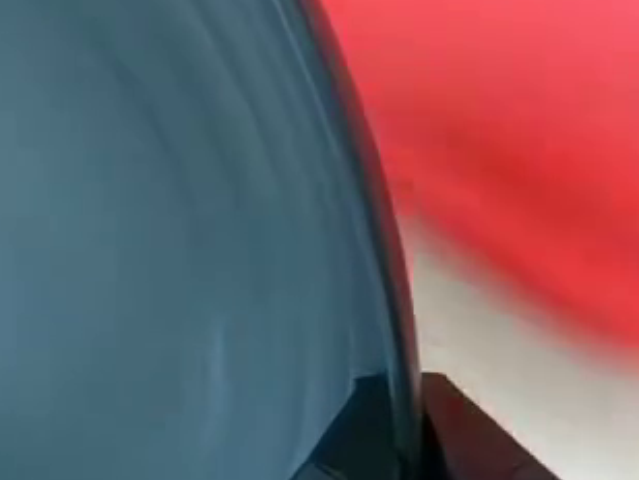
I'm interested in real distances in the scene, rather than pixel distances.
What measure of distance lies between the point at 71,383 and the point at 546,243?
0.14 metres

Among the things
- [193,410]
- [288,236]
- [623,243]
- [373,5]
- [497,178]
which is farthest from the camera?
[373,5]

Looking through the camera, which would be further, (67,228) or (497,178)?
(497,178)

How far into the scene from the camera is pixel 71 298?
14.5 cm

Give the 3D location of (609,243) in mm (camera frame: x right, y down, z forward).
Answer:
(86, 1, 198)

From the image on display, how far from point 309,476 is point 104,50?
0.292 ft

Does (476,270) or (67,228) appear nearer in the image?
(67,228)

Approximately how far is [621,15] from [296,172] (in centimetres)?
13.4

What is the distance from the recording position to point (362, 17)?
9.81 inches

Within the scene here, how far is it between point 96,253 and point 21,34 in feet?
0.14

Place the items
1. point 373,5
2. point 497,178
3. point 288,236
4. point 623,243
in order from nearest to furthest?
point 288,236 → point 623,243 → point 497,178 → point 373,5

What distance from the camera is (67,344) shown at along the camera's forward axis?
149 millimetres

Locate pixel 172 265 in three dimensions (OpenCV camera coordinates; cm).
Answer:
(-2.9, 0.5, 13.0)

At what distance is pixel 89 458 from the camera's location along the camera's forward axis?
152mm

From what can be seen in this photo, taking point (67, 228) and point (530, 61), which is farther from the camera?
point (530, 61)

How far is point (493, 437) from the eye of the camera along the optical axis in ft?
0.26

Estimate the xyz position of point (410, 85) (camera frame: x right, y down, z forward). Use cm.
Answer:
(3.2, -5.3, 23.8)

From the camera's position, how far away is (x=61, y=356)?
15.0cm

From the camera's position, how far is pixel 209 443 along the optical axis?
13.4 cm

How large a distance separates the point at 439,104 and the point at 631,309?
0.302ft

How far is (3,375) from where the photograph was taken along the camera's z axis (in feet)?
0.53

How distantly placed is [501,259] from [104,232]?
0.403 feet

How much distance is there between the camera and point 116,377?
0.14 meters
